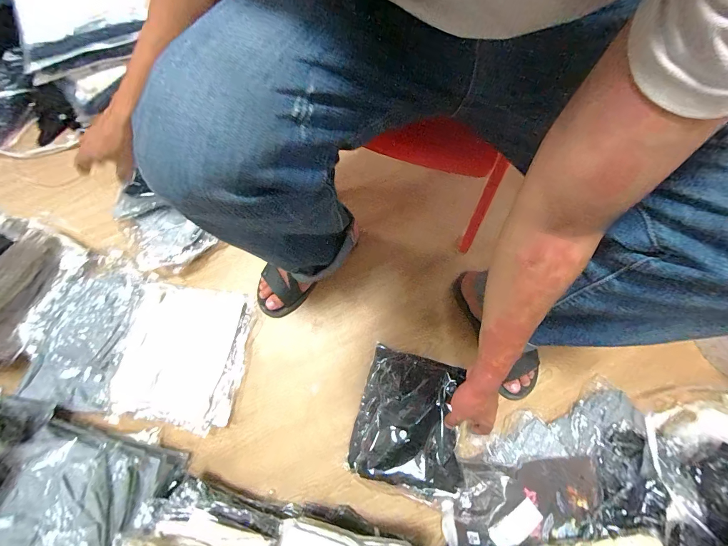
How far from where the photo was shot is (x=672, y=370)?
2.182ft

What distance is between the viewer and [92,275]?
639mm

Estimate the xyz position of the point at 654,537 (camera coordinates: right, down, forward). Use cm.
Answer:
(45.9, 41.7, 51.2)

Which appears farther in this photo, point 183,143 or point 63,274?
point 63,274

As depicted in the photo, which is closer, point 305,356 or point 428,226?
point 305,356

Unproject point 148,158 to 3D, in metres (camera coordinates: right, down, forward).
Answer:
(-0.154, -0.082, 0.232)

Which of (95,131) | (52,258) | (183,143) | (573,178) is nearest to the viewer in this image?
(183,143)

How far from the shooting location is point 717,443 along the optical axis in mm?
538

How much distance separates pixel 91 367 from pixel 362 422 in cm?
52.4

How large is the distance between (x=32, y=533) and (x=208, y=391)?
27.0 cm

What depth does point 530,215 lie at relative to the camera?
31.3 centimetres

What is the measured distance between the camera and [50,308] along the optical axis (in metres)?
0.61

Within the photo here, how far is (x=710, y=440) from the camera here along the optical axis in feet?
1.79

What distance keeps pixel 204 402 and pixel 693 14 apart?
0.73 m

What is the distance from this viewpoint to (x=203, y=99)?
0.710 feet

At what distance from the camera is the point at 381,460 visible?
0.56 meters

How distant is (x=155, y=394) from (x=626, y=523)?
83.6 centimetres

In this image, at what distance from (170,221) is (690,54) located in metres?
0.75

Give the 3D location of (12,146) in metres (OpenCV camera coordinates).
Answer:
(-0.825, -0.297, 0.762)

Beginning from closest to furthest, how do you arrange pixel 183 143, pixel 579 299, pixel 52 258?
pixel 183 143, pixel 579 299, pixel 52 258

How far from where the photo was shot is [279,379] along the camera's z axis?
0.65m

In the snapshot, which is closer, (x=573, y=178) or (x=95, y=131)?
(x=573, y=178)

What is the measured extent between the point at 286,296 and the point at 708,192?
599 millimetres
